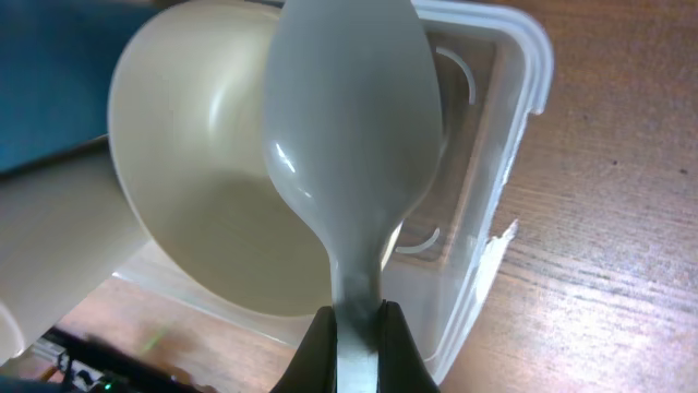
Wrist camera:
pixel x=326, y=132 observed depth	80 millimeters.
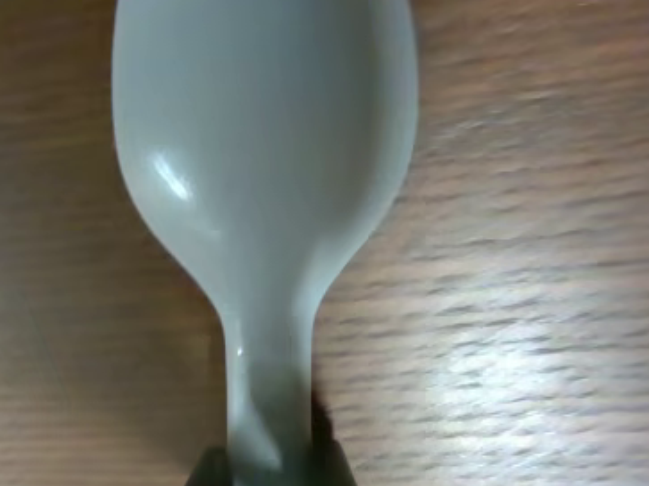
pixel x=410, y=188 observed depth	77 millimeters.
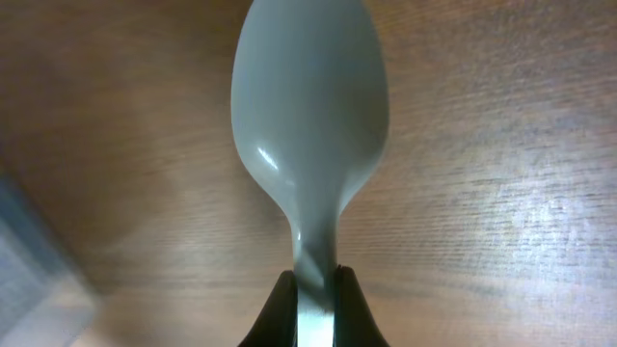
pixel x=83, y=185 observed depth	189 millimeters.
